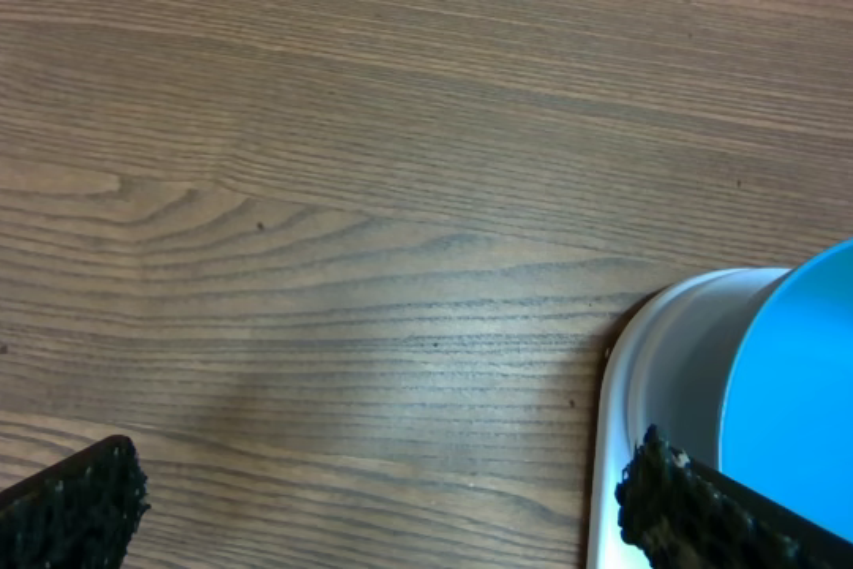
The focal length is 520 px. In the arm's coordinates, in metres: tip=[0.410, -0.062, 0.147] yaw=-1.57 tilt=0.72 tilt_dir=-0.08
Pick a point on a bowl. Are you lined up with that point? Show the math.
Bowl: at (820, 394)
Spot straight below the gripper: (369, 441)
Error right in the image ~ 0.188 m
Error up in the image ~ 0.022 m
Image right, in the arm's axes = (cos(yaw), sin(yaw)) = (cos(-1.57), sin(-1.57)) = (0.001, -1.000)
Image up, in the arm's axes = (-sin(yaw), cos(yaw)) = (1.000, 0.001)
Move = error right * image right + error up * image up = 0.188 * (0.001, -1.000) + 0.022 * (1.000, 0.001) = (0.022, -0.188) m
Goal = tip + move = (0.410, -0.062) + (0.022, -0.188) = (0.432, -0.250) m
Distance to move = sqrt(0.022**2 + (-0.188)**2) = 0.189 m
Lined up (within 0.02 m)? 0.189 >= 0.02, so no
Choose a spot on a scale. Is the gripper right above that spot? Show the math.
Scale: at (664, 394)
Spot straight below the gripper: (369, 441)
Error right in the image ~ 0.111 m
Error up in the image ~ 0.021 m
Image right, in the arm's axes = (cos(yaw), sin(yaw)) = (cos(-1.57), sin(-1.57)) = (0.001, -1.000)
Image up, in the arm's axes = (-sin(yaw), cos(yaw)) = (1.000, 0.001)
Move = error right * image right + error up * image up = 0.111 * (0.001, -1.000) + 0.021 * (1.000, 0.001) = (0.021, -0.111) m
Goal = tip + move = (0.410, -0.062) + (0.021, -0.111) = (0.431, -0.173) m
Distance to move = sqrt(0.021**2 + (-0.111)**2) = 0.113 m
Lined up (within 0.02 m)? 0.113 >= 0.02, so no
